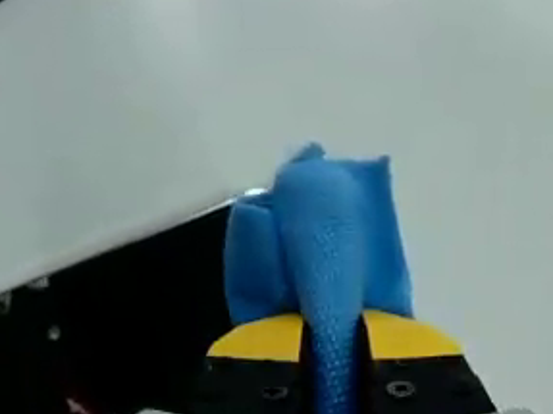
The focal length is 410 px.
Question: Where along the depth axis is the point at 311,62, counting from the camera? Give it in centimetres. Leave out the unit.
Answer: 20.7

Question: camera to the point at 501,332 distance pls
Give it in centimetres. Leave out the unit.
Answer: 13.0

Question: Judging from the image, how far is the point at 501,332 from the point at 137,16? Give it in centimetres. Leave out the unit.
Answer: 27.4

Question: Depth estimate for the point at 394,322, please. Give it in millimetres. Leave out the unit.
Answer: 99

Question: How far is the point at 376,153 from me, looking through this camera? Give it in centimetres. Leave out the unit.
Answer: 17.4

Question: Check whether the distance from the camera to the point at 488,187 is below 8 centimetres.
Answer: No.

